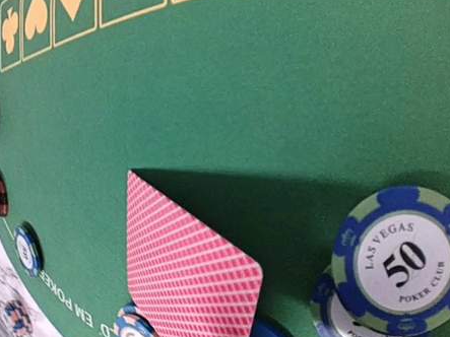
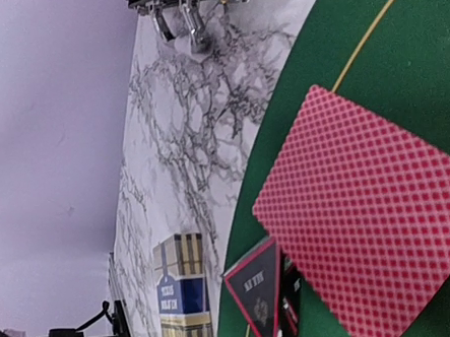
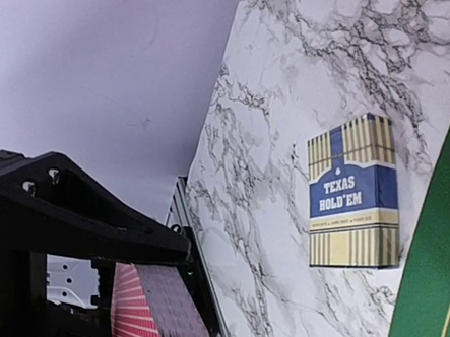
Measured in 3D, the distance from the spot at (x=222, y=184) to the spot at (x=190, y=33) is 23.9 centimetres.
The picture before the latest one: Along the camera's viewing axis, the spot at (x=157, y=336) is 35.0 centimetres out.
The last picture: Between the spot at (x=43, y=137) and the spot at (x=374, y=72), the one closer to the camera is the spot at (x=374, y=72).
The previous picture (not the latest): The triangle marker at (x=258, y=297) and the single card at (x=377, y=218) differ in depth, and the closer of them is the single card.
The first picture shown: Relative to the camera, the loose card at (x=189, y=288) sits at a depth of 11.1 centimetres.
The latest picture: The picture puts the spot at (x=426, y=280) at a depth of 15.8 centimetres.
